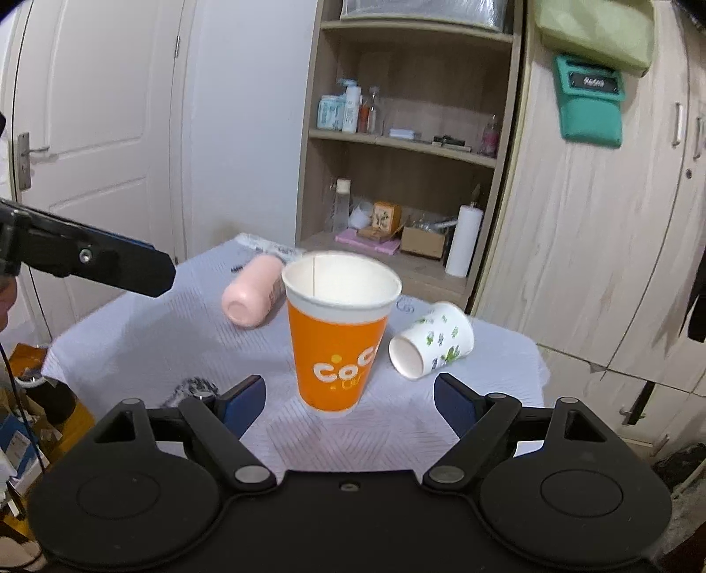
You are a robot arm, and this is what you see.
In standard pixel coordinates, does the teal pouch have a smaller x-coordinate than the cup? No
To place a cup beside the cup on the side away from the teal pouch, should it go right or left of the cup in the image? Left
